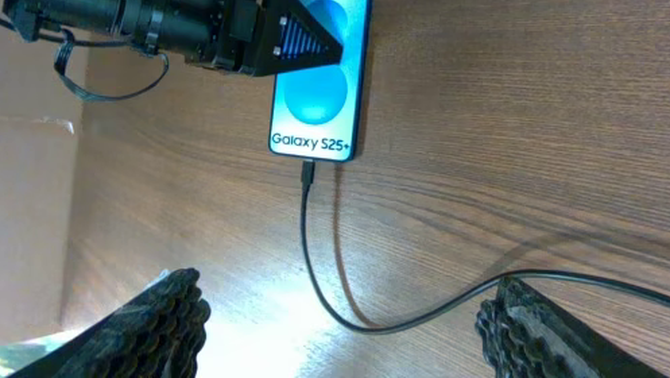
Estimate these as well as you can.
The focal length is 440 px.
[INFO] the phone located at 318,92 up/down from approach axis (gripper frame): down by 5.0 cm
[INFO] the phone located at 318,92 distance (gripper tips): 28.2 cm
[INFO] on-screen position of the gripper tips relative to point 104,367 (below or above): above
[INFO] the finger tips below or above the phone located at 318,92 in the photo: below
